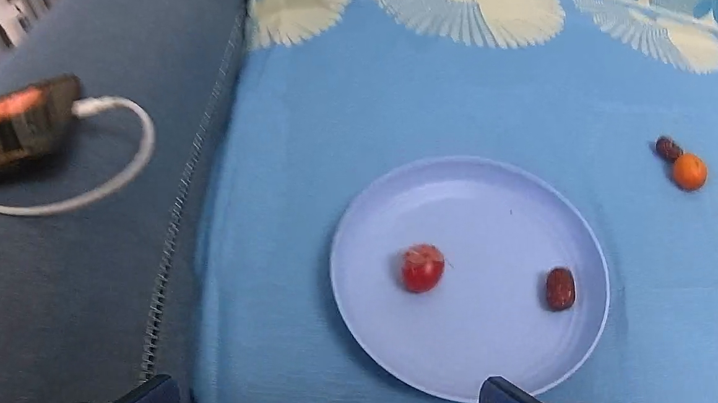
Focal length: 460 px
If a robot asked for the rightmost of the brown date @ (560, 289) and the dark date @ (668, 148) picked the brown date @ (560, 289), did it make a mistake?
Yes

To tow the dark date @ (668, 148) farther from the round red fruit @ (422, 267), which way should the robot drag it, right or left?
Right

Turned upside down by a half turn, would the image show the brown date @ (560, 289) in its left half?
Yes

